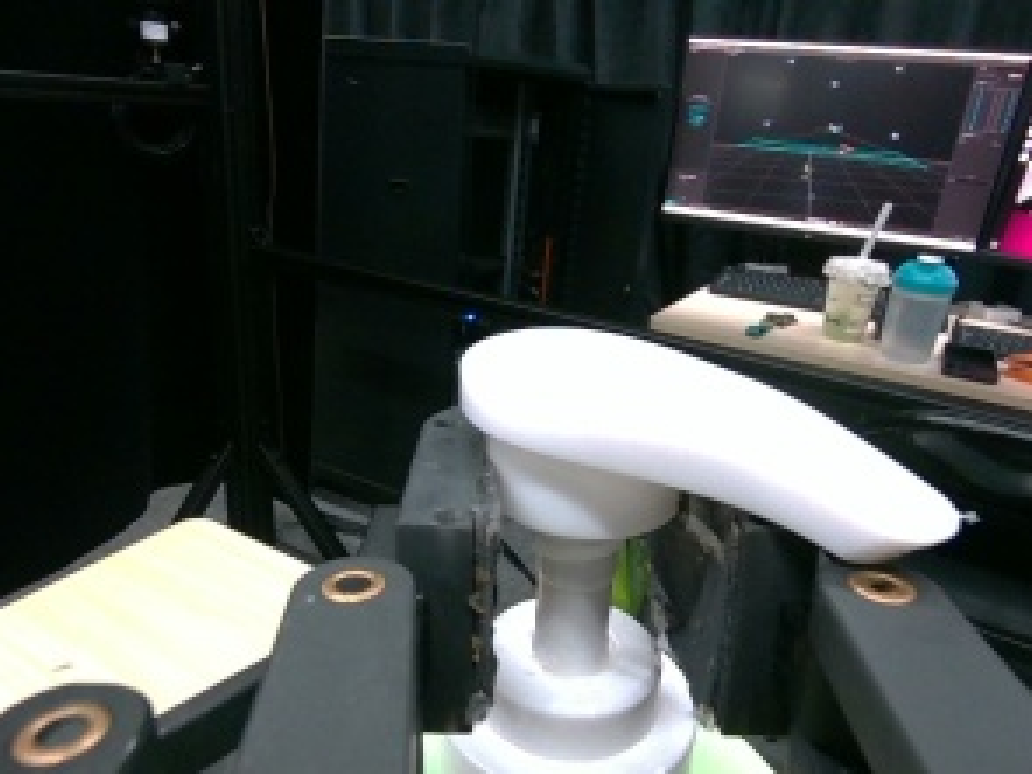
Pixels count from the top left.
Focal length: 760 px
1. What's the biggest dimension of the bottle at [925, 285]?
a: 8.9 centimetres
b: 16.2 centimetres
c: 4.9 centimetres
b: 16.2 centimetres
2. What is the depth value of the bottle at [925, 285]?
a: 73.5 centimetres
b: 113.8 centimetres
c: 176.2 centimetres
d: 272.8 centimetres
b: 113.8 centimetres
